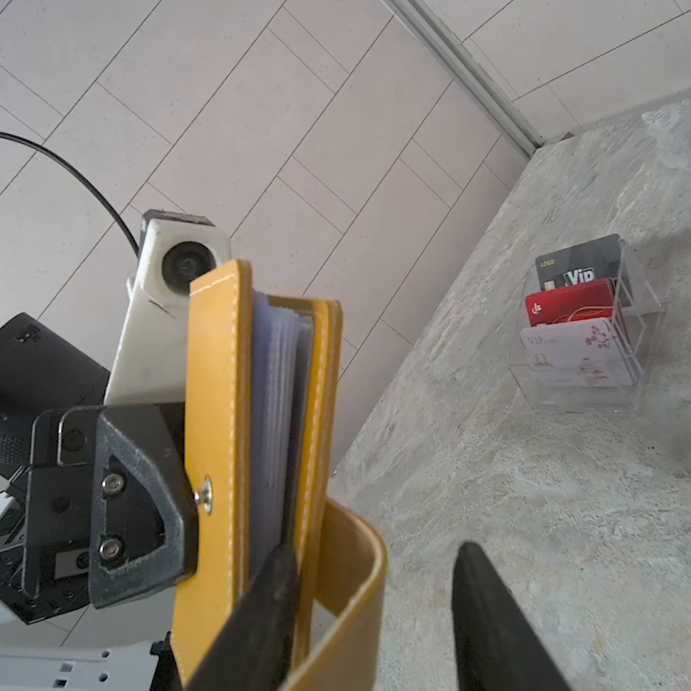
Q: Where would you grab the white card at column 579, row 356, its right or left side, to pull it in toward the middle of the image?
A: left
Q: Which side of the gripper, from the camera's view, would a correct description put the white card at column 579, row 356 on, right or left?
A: right
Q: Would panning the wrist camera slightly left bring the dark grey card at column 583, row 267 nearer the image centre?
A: no
